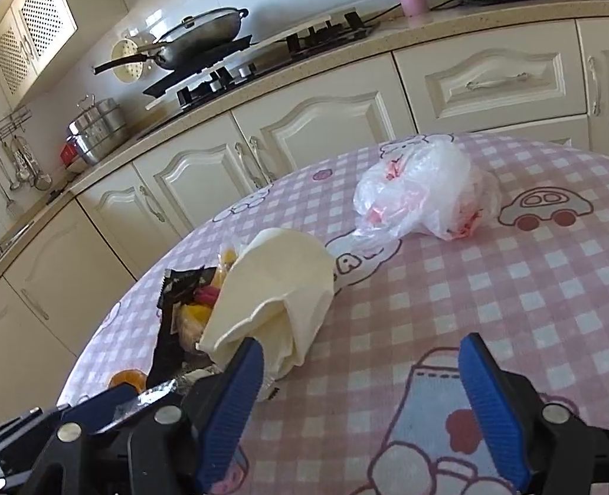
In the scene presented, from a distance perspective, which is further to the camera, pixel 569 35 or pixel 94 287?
pixel 94 287

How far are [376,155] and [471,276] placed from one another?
0.216m

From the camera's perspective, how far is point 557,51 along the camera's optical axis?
53.2 centimetres

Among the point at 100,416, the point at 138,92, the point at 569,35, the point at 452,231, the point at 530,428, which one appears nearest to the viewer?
the point at 530,428

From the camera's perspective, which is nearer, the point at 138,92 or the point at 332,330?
the point at 332,330

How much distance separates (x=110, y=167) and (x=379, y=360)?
3.840 feet

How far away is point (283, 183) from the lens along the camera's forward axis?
1.379 feet

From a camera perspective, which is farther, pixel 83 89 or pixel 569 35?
pixel 83 89

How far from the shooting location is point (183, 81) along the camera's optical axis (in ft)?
3.332

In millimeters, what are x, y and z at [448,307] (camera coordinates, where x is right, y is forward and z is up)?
(79, 188, -34)

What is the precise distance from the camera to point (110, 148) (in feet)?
4.789

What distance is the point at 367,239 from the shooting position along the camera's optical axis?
271 millimetres

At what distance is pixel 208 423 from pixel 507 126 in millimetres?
821

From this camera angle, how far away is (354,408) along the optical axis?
16.7 cm

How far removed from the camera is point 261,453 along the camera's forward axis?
0.168 metres

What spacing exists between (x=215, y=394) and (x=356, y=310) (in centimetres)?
14.2

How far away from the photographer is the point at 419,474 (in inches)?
4.93

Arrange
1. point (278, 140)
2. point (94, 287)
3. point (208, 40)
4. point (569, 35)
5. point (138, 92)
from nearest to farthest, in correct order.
point (569, 35) < point (278, 140) < point (208, 40) < point (94, 287) < point (138, 92)

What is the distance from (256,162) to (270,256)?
2.451 feet

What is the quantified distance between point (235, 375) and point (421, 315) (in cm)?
12.6

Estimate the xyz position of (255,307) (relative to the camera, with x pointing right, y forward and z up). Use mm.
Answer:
(-27, 196, -32)

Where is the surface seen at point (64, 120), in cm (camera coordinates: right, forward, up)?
(-139.6, 164.9, 70.2)

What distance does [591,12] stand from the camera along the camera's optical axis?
44.4 centimetres
